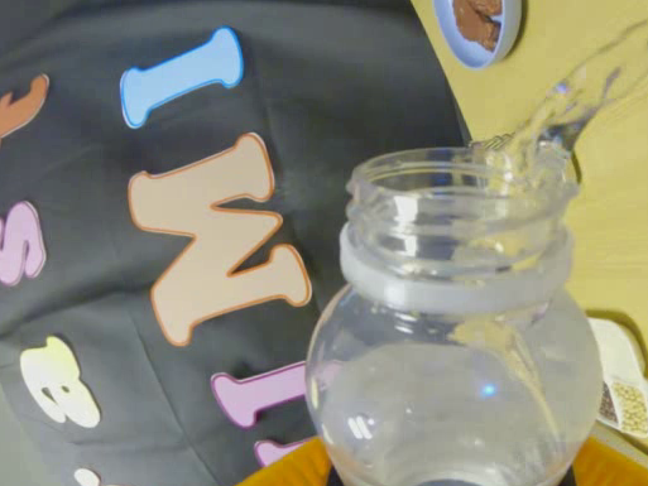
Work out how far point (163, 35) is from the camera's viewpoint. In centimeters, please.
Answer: ~75.1 centimeters.
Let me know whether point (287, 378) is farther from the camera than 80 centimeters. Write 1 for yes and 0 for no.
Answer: 0
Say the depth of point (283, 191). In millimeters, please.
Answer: ~689 millimeters.
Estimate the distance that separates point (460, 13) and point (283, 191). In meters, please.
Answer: ~0.417 meters.
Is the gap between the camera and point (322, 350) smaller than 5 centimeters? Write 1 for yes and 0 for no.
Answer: 0
